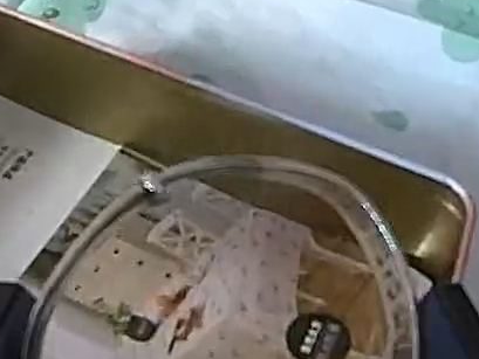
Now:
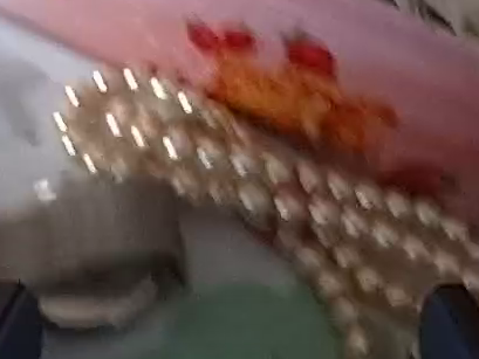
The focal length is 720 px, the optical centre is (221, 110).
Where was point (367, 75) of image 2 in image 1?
out of view
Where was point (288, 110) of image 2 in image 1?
out of view
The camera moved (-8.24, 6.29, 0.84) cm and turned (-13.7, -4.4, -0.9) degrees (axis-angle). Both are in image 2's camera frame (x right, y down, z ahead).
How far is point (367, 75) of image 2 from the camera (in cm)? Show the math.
Match in image 1: out of view, so can't triangulate
Estimated depth ≈ 12.6 cm
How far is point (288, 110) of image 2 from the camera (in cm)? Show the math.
Match in image 1: out of view, so can't triangulate
Estimated depth ≈ 14.4 cm
